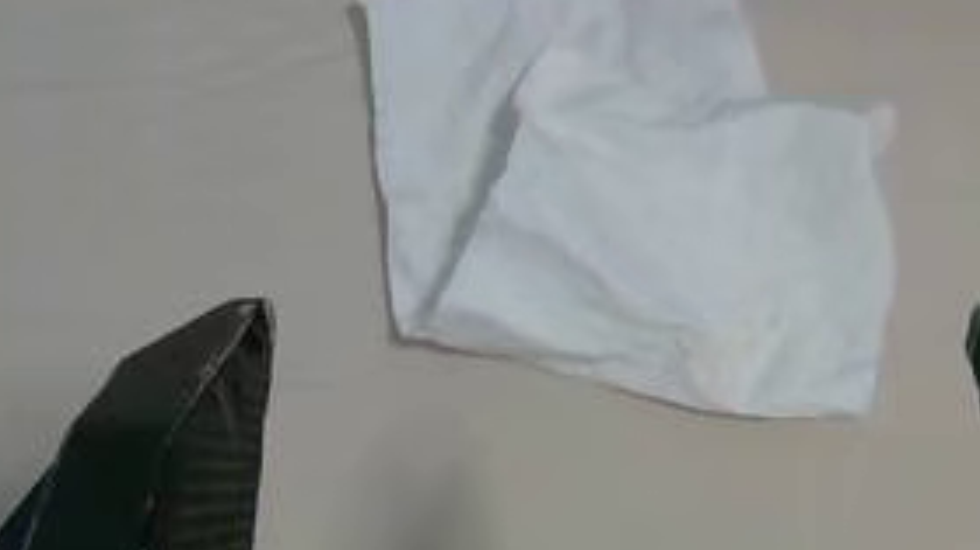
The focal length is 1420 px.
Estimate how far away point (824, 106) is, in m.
0.331
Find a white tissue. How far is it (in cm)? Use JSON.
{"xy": [621, 215], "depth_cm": 32.0}
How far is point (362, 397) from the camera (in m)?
0.326
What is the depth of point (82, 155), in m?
0.365
